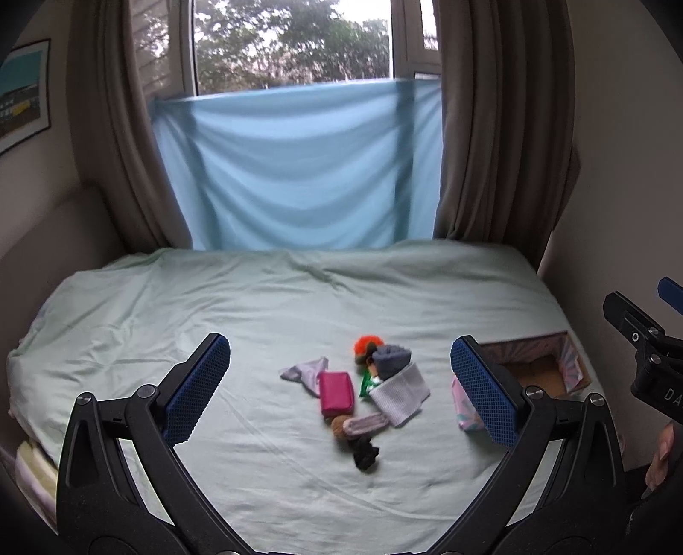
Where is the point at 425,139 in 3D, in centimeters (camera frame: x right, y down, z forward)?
(33.6, -49.2, 93.4)

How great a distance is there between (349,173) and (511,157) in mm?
651

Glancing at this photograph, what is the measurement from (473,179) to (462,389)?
66.0cm

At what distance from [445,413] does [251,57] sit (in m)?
1.33

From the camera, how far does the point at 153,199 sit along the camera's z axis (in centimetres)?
90.4

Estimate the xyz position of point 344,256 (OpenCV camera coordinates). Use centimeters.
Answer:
(1.1, -2.3, 87.9)

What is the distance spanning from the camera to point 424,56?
0.74 m

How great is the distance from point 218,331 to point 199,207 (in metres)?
0.72

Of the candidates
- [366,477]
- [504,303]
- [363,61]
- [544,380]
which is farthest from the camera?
[363,61]

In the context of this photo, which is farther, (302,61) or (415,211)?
(415,211)

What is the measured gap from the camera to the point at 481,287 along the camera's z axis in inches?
29.88

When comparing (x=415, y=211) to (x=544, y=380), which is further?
(x=415, y=211)

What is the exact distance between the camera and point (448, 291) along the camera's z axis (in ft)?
2.51

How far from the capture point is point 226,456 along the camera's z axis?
40.1 centimetres

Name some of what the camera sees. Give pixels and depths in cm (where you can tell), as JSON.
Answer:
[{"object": "pink striped sock", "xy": [363, 425], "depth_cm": 45.2}, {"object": "pale lilac cloth", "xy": [304, 372], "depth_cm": 57.1}, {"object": "white mesh cloth", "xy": [400, 394]}, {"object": "orange pompom", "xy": [363, 343], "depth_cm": 59.3}, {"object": "bed", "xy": [171, 308], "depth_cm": 76.4}, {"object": "pink pouch", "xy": [336, 394], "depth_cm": 50.0}]

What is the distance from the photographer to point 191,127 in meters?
0.90

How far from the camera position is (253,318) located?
0.73 meters

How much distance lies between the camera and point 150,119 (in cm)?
82.9
